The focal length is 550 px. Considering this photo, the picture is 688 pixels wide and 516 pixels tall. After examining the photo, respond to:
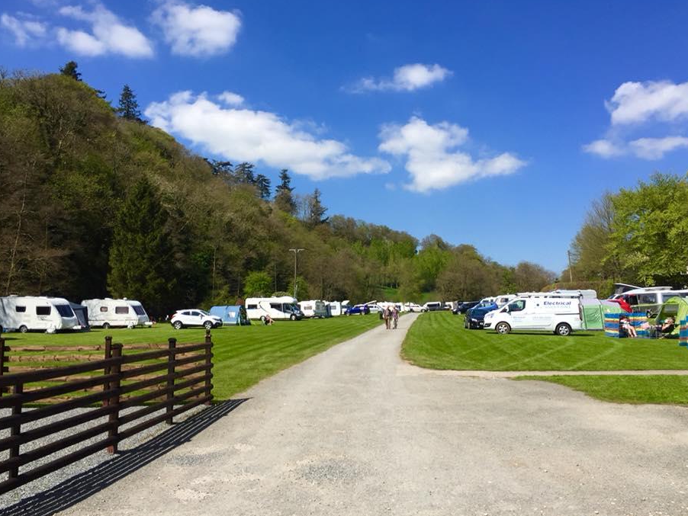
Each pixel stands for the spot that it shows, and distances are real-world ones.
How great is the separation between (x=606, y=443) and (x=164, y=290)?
60.7m

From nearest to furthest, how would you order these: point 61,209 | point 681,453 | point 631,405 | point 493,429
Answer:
point 681,453 → point 493,429 → point 631,405 → point 61,209

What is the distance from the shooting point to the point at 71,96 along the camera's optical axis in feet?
220

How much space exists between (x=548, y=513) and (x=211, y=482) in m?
3.39

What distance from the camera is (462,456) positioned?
6.89 m

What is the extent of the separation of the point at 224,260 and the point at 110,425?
2875 inches

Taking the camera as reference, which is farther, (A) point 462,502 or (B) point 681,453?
(B) point 681,453

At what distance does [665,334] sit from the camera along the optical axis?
28.3m

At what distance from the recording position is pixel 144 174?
69628 millimetres

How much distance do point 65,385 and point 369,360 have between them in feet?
45.8

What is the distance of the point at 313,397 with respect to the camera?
11.7m

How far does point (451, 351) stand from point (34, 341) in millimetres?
21093

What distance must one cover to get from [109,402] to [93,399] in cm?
71

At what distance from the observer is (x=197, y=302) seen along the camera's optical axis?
72.3m

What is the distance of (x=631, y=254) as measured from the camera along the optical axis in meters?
55.7

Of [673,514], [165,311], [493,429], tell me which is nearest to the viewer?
[673,514]

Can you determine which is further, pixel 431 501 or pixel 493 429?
pixel 493 429

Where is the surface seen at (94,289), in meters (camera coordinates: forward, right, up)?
(64.33, -29.36, -3.69)

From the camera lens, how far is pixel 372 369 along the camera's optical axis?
16.9 m

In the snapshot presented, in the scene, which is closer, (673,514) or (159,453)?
(673,514)

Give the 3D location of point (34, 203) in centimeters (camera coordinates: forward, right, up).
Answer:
(4637, -2632, 467)

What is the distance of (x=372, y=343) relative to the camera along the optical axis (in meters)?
27.4

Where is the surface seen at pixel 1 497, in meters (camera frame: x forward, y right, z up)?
(5.42, -3.39, -2.37)
